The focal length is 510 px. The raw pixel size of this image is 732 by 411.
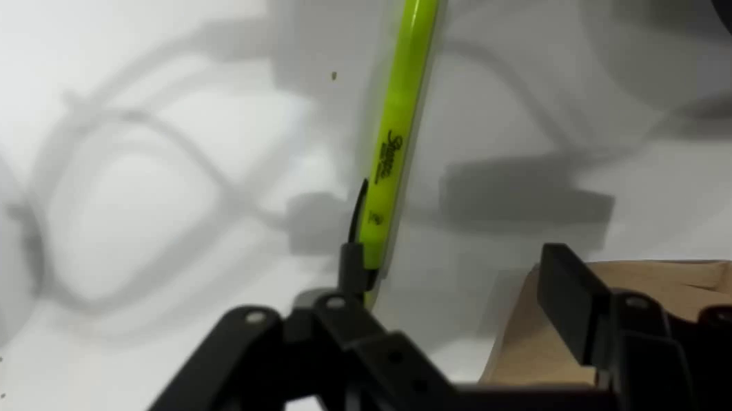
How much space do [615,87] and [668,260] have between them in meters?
0.106

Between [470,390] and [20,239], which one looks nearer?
[470,390]

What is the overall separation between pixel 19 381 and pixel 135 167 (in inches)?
5.79

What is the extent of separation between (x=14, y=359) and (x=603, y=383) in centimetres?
27.9

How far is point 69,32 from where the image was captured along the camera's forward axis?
0.191m

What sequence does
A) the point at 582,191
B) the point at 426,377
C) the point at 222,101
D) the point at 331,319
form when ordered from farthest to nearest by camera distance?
the point at 582,191 → the point at 222,101 → the point at 331,319 → the point at 426,377

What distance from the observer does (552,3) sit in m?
0.203

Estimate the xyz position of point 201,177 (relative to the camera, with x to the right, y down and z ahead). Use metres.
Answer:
(-0.072, -0.012, 0.221)

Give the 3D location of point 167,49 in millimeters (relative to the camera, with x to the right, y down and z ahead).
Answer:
(-77, -61, 196)

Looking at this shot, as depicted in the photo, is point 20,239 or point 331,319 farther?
point 20,239

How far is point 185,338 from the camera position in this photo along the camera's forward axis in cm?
26.0

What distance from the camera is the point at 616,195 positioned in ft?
0.803

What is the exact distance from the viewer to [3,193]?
0.217 m

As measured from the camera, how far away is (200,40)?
0.196 meters

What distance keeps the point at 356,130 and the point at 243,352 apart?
0.436ft

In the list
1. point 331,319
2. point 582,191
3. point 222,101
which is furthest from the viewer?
point 582,191

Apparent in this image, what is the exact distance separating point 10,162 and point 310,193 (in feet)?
0.413

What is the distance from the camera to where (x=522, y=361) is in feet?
0.949

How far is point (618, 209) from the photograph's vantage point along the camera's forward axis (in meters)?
0.248

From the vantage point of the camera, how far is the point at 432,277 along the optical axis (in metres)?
0.258

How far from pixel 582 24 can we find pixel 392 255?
0.130 m

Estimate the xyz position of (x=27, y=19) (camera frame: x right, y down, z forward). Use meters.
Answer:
(-0.126, -0.069, 0.187)

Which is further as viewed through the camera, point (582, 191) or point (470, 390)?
point (582, 191)
